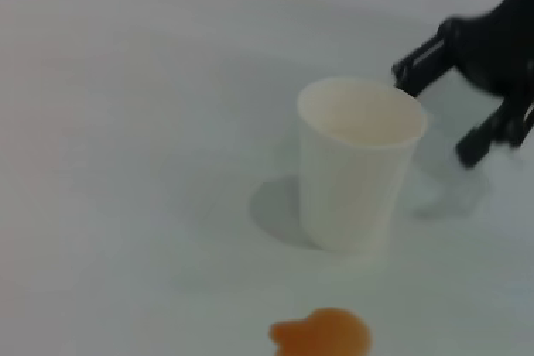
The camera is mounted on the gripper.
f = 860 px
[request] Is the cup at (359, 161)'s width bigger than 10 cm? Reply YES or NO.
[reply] NO
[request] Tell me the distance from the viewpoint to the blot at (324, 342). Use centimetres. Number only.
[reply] 45.3
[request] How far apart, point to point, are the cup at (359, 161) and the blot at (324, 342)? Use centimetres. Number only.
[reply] 9.7
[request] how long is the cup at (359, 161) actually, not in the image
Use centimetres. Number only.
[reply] 10.2
